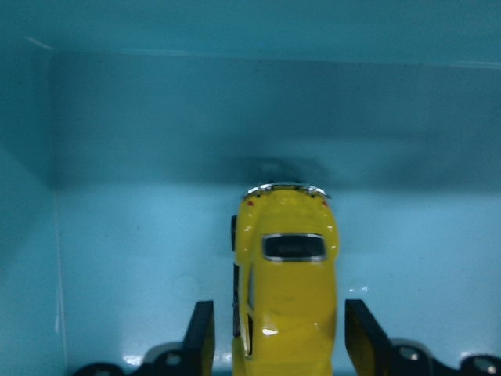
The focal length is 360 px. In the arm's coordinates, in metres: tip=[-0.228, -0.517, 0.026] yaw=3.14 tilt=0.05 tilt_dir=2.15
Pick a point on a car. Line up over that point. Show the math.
Car: at (284, 229)
Spot straight below the gripper: (279, 321)
Offset right in the image ≈ 0.002 m
Offset up in the image ≈ 0.043 m
Image right, in the arm's axes = (cos(yaw), sin(yaw)) = (cos(3.14), sin(3.14)) = (-1.000, 0.002)
Image up, in the arm's axes = (-sin(yaw), cos(yaw)) = (-0.002, -1.000)
Move = offset right × image right + offset up × image up = 0.002 × (-1.000, 0.002) + 0.043 × (-0.002, -1.000) = (-0.002, -0.043) m
Target = tip + move = (-0.228, -0.517) + (-0.002, -0.043) = (-0.230, -0.560) m
Length of the move = √((-0.002)² + (-0.043)²) = 0.043 m
Lined up before moving (within 0.02 m)? 0.043 ≥ 0.02, so no
